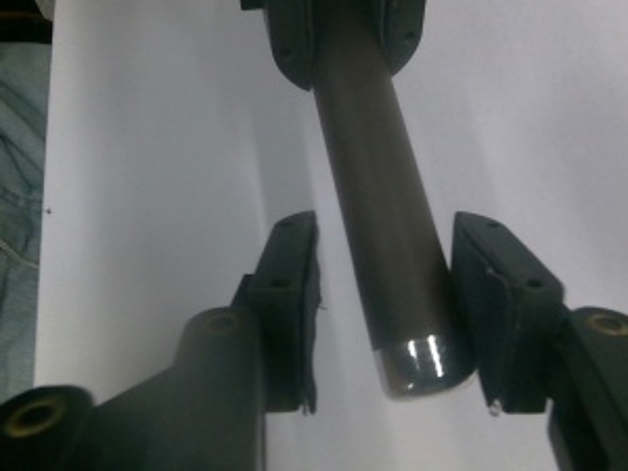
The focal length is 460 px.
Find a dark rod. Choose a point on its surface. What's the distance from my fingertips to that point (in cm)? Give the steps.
Where the fingertips would meet: pixel (380, 245), depth ≈ 11.2 cm
Dark rod: pixel (417, 333), depth ≈ 8.9 cm
Ahead = object depth − fingertip depth = 8.9 − 11.2 = -2.3 cm
Right of the fingertips ≈ 0.5 cm
Down from the fingertips ≈ 1.6 cm
Distance = √(ahead² + right² + down²) = √((-2.3)² + 0.5² + 1.6²) = 2.8 cm
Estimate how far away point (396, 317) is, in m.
0.091
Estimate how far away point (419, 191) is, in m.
0.101
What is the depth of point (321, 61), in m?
0.110
